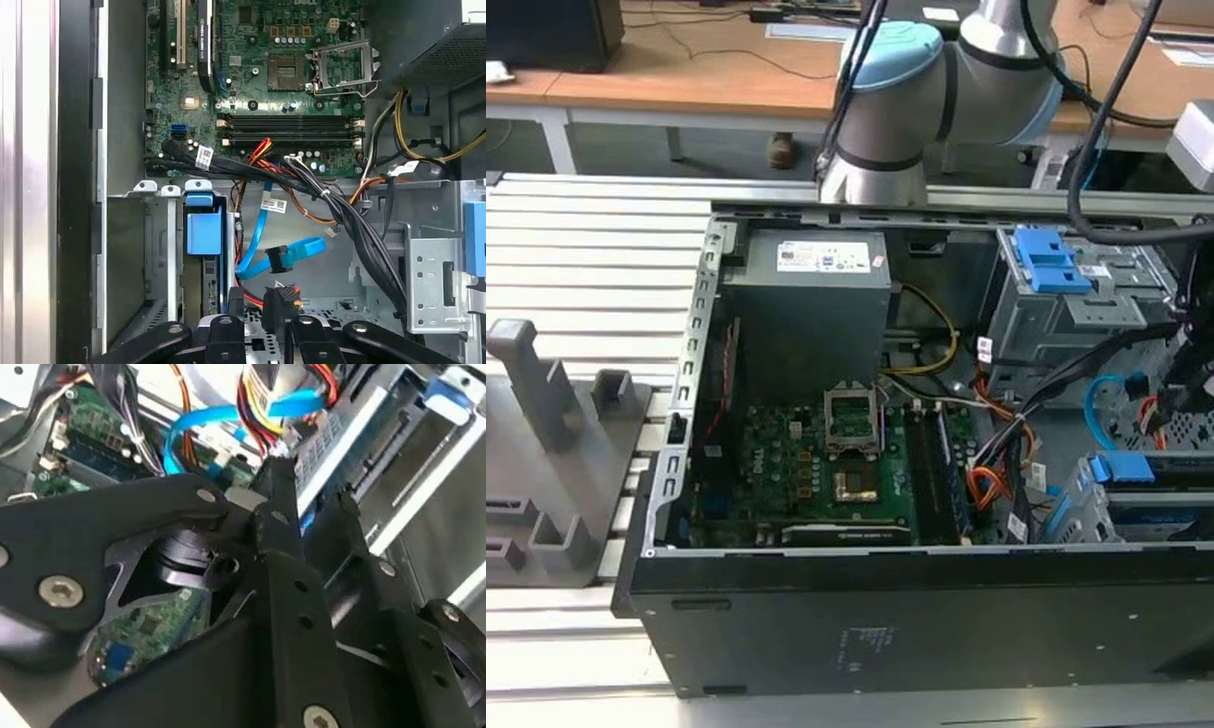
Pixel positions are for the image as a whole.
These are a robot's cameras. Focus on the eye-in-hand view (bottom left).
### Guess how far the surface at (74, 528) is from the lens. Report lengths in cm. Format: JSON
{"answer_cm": 8.3}

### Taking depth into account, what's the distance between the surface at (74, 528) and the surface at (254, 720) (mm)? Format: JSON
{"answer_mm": 45}

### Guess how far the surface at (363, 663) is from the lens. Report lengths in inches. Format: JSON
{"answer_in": 3.5}

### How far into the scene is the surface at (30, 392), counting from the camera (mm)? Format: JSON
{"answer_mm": 173}

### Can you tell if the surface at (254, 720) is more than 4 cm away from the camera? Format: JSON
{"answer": true}

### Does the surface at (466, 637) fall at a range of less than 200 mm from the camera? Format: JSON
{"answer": true}

